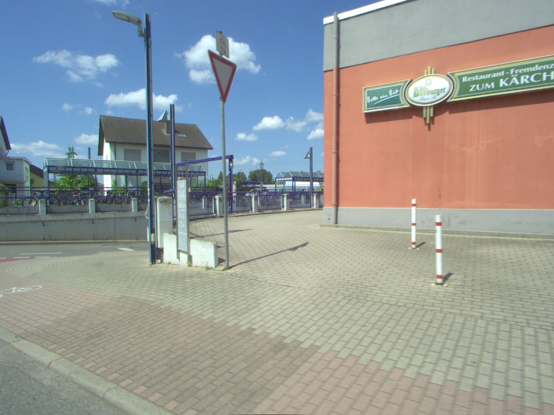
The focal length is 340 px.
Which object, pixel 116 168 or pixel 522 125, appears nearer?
pixel 522 125

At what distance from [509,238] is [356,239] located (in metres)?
2.96

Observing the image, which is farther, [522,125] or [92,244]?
[92,244]

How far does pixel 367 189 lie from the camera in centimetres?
871

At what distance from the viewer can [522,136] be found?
7.05 metres

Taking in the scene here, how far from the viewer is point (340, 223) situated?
9015mm

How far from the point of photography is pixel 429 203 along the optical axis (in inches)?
314

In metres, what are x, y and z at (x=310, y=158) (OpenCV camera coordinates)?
(2.08, -2.92, 21.04)

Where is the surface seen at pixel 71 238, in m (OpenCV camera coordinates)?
(-12.36, 1.77, 20.10)

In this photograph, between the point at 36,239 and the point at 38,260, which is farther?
the point at 36,239

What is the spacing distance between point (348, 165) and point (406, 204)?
5.71 ft

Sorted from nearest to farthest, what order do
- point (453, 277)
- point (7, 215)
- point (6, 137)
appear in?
point (453, 277), point (7, 215), point (6, 137)

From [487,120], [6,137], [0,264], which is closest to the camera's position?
[487,120]

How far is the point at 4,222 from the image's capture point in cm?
1810

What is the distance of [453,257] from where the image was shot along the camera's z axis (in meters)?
5.88

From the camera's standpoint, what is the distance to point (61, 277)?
7105mm

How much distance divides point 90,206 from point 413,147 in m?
19.6

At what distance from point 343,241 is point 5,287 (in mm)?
6791

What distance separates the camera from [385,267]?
5587 mm

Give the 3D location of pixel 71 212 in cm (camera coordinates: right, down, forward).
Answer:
(-1231, 32, 2003)

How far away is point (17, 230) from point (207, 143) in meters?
28.2

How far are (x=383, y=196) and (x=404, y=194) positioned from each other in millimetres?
514

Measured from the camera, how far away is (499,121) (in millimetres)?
7233
